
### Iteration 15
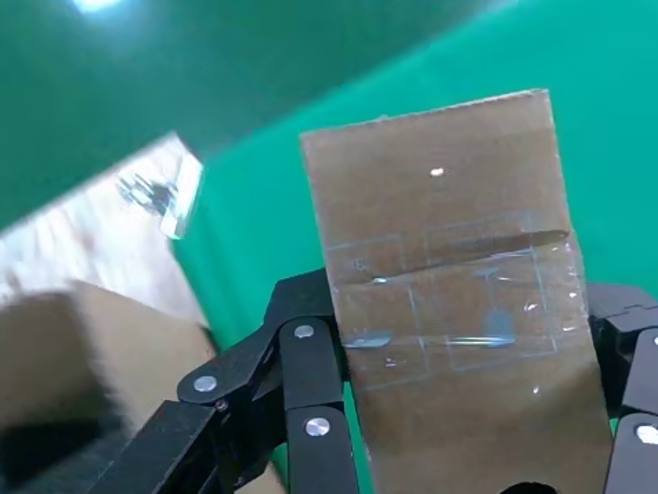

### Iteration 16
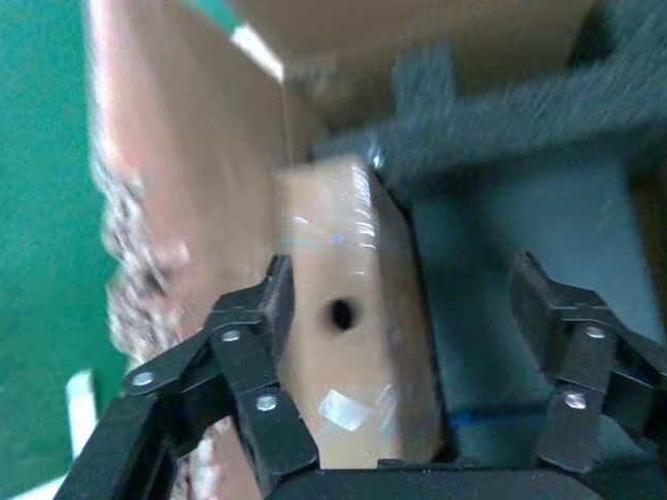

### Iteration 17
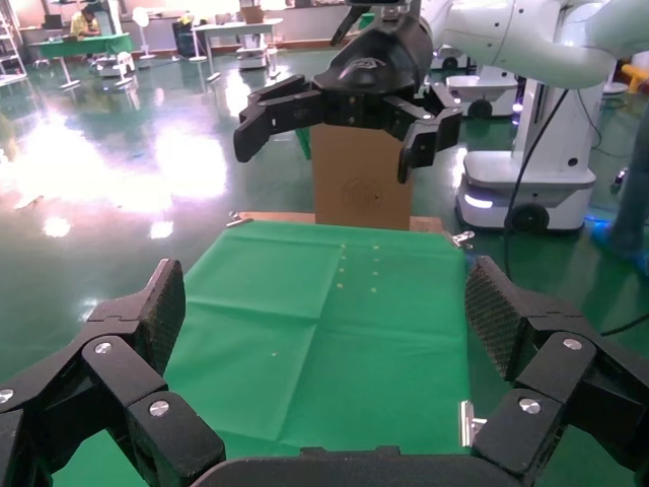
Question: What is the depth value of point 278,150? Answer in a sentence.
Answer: The camera is separated from point 278,150 by 3423mm.

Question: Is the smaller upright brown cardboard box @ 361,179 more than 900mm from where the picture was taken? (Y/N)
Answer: Y

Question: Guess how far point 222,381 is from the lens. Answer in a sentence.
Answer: Looking through the camera, point 222,381 is about 687mm away.

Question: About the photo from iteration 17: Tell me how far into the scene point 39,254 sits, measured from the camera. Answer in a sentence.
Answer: The depth of point 39,254 is 2225mm.

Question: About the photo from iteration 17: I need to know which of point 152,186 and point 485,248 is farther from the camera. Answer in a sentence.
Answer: Comparing how far point 152,186 and point 485,248 are from the camera, the farther is point 152,186.

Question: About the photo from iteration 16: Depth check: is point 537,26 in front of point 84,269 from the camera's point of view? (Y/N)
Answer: Y

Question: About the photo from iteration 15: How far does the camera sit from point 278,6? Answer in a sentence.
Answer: By my estimate, point 278,6 is 621mm from the camera.

